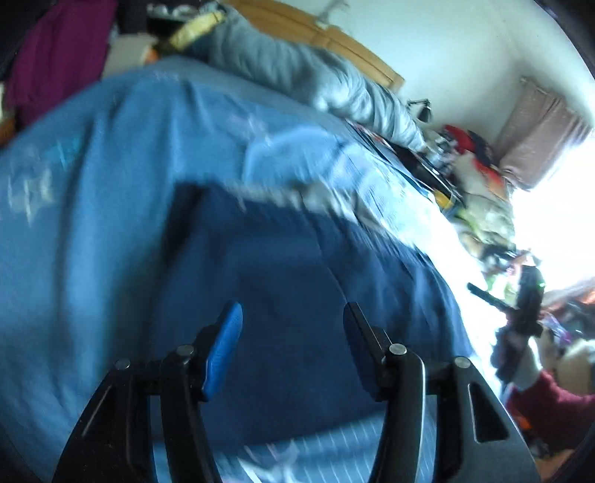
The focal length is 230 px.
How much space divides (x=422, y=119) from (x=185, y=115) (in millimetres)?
1645

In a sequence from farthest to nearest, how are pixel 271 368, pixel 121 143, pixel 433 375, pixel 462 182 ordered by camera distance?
1. pixel 462 182
2. pixel 121 143
3. pixel 271 368
4. pixel 433 375

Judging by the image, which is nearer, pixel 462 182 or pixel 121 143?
pixel 121 143

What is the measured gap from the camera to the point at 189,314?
0.544ft

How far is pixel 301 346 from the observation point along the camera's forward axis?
192 millimetres

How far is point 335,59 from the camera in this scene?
2.846ft

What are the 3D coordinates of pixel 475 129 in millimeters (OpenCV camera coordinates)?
(1764, -1185, 1524)

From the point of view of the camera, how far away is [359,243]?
32.9 cm

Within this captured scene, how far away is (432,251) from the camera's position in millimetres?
563

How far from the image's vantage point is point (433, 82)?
1.270 meters

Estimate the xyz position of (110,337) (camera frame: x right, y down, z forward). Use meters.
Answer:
(-0.146, 0.069, 0.126)

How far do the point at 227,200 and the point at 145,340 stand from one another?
0.606 feet

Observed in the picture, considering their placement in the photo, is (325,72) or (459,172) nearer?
(325,72)

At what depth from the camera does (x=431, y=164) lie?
145.9 centimetres

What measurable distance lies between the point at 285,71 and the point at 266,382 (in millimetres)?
1131

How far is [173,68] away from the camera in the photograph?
0.520m

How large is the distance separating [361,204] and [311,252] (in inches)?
10.01
